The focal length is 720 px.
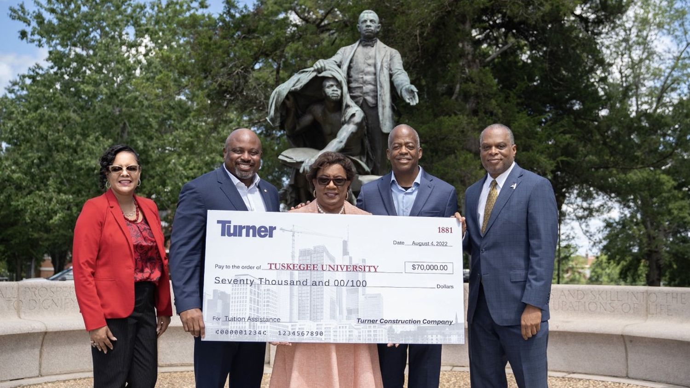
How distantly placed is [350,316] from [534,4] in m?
15.7

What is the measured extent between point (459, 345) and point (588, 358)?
4.60 ft

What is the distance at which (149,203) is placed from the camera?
4422mm

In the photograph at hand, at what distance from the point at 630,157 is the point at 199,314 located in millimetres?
19686

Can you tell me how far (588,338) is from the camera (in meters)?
7.86

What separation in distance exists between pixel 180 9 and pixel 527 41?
50.7 ft

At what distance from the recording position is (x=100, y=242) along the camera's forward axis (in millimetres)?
4105

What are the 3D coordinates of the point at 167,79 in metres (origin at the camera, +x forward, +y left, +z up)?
(22.20, 5.47, 3.52)

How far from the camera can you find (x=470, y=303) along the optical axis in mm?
4578

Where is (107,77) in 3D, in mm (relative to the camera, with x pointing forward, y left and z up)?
(27531, 9068, 4433)

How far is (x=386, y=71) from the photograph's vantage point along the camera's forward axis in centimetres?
830

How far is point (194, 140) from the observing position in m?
25.4

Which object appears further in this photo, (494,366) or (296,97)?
(296,97)

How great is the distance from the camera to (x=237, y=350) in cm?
441

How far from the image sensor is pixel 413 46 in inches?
697

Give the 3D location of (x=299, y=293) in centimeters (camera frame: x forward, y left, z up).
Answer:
(398, 25, -55)

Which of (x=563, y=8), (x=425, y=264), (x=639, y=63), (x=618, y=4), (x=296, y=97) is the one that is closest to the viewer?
(x=425, y=264)

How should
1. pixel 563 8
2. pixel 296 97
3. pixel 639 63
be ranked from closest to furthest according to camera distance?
pixel 296 97
pixel 563 8
pixel 639 63

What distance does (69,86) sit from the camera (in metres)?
28.8

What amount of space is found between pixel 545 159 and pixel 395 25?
15.9ft

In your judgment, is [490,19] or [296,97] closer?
[296,97]

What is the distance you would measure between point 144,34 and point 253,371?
91.4 ft
